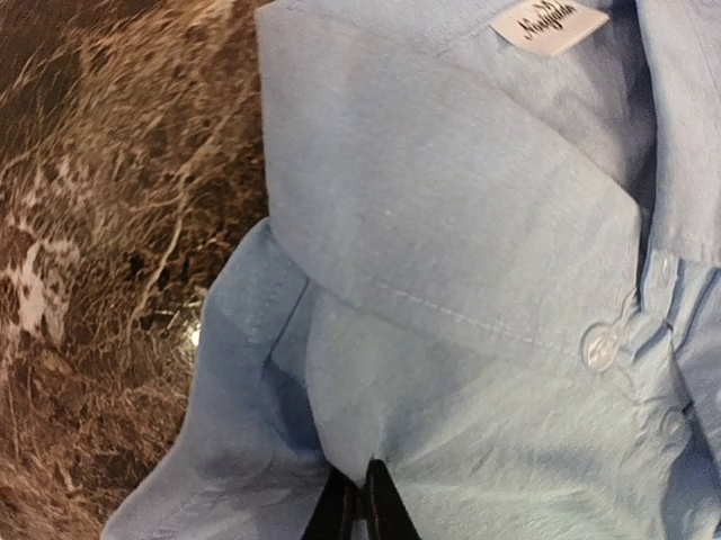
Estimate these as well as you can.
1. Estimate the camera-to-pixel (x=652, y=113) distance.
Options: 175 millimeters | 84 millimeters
84 millimeters
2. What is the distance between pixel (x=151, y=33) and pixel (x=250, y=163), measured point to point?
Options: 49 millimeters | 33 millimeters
49 millimeters
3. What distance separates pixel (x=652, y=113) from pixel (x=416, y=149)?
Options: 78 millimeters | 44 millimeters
78 millimeters
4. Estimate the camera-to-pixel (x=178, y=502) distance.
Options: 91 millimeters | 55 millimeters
91 millimeters
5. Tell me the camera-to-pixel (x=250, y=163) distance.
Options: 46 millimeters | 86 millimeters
86 millimeters
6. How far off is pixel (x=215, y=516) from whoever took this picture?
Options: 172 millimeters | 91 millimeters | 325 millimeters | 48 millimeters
91 millimeters
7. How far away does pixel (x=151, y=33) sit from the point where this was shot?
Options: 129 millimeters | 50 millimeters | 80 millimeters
80 millimeters
